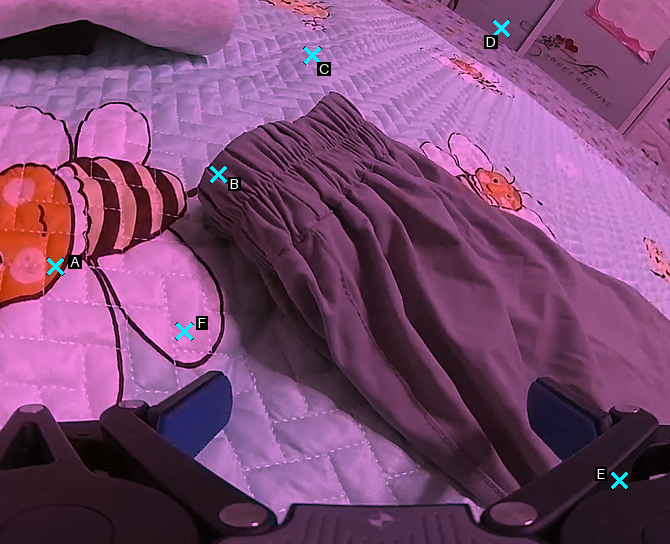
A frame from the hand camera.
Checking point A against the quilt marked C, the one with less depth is point A.
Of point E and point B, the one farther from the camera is point B.
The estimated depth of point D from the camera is 202.2 cm.
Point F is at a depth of 15.0 cm.
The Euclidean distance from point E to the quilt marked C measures 39.7 cm.
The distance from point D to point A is 244.8 cm.
